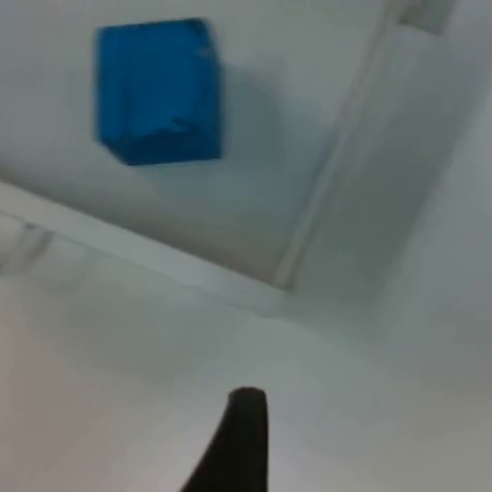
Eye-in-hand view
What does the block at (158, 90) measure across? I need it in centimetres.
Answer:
roughly 5.9 cm
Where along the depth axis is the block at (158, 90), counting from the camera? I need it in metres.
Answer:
roughly 0.270 m
